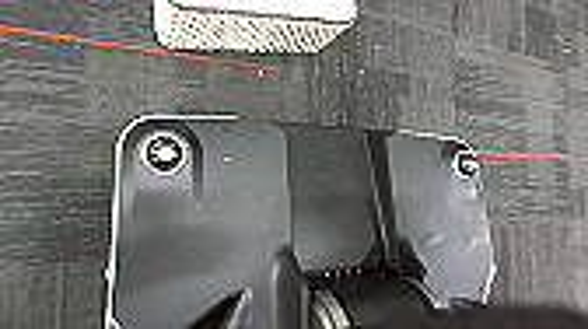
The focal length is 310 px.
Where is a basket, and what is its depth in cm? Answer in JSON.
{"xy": [253, 26], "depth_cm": 61.9}
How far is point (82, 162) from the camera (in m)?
0.601
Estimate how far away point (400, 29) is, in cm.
94.1
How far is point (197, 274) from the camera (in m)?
0.404
